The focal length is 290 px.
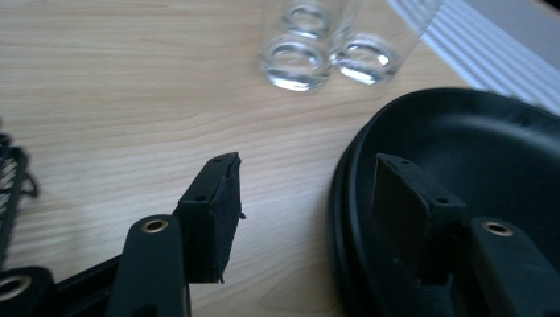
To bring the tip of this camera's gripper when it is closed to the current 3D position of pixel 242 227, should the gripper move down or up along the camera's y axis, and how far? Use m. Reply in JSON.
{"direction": "down", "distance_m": 0.030}

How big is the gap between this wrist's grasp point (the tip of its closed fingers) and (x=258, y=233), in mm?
60

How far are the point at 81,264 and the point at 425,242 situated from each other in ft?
0.48

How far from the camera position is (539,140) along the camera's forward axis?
0.20m

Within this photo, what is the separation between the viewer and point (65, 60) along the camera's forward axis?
211 mm

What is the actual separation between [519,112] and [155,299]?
0.25m

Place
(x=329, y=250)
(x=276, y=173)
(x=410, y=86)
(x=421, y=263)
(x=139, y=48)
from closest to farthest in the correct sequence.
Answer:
(x=421, y=263), (x=329, y=250), (x=276, y=173), (x=139, y=48), (x=410, y=86)

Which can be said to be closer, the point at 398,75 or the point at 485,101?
the point at 485,101

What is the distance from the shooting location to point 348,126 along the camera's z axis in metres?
0.22

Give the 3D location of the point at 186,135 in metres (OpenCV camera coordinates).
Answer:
(-0.062, -0.016, 0.190)

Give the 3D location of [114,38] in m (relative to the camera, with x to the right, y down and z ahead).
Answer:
(-0.138, -0.100, 0.236)

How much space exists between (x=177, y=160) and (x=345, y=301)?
123 millimetres

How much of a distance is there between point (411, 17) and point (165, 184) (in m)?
0.21

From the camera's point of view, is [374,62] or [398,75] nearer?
[374,62]

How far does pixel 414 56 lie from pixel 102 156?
0.30 meters

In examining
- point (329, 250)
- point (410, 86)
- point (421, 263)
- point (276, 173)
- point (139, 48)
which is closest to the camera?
point (421, 263)

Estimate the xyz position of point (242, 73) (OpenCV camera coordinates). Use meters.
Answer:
(-0.032, -0.072, 0.239)

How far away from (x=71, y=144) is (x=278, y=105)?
13.8 centimetres

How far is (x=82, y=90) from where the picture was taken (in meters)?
0.20

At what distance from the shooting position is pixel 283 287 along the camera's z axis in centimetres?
14.4

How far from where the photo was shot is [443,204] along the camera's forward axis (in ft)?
0.22

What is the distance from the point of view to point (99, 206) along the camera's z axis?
151 mm

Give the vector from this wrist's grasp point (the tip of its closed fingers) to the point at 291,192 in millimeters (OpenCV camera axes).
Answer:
(-3, 13, 64)

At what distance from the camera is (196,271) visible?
72 mm

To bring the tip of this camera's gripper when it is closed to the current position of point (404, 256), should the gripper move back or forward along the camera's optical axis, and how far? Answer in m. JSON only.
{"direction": "back", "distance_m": 0.036}

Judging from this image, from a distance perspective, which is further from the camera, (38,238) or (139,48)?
(139,48)

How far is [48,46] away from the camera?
217 mm
